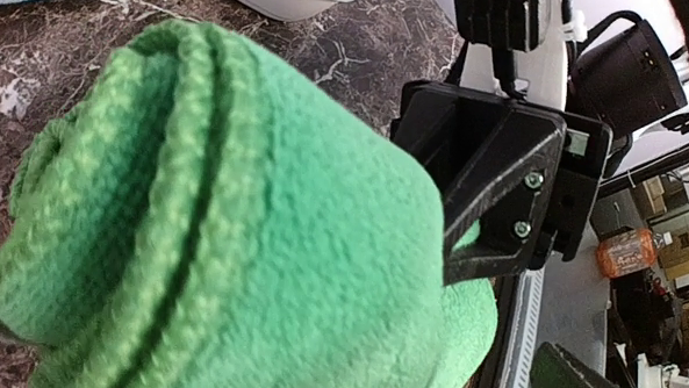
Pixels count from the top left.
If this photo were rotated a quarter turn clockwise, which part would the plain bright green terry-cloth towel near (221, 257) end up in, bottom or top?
Top

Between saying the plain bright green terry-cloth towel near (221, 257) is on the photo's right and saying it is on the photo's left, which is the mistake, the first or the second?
The first

